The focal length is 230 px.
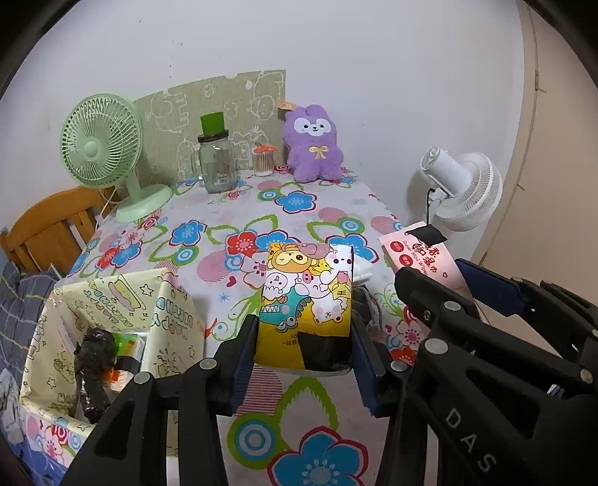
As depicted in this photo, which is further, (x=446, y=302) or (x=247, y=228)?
(x=247, y=228)

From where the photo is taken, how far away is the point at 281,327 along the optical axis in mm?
107

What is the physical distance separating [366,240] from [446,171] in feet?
1.421

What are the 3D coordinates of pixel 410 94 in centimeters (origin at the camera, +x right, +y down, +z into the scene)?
(34.5, -52.7, 52.4)

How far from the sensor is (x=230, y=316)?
261mm

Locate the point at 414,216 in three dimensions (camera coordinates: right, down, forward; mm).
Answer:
(473, -187, 867)

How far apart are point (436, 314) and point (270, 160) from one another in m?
0.557

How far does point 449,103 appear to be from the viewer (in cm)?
54.3

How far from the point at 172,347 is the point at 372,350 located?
14.6 cm

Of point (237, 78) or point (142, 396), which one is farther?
point (237, 78)

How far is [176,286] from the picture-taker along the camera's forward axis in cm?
18.4

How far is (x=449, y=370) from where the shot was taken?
42 millimetres

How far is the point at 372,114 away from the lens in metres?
0.565

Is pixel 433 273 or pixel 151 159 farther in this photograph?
pixel 151 159

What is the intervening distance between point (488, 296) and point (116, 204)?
2.697ft

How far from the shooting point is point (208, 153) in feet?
1.439

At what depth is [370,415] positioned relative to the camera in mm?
173

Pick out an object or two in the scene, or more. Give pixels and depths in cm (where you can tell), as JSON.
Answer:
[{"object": "wooden chair", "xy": [49, 228]}, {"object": "cotton-swab pot", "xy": [264, 161], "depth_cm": 53.7}, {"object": "green cap", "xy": [213, 124], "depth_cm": 40.6}, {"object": "flowered tablecloth", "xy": [262, 209], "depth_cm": 43.8}, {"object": "open cream-patterned box", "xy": [118, 302], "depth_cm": 18.5}, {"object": "yellow cartoon-animal tissue pack", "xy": [307, 299], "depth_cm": 11.6}]
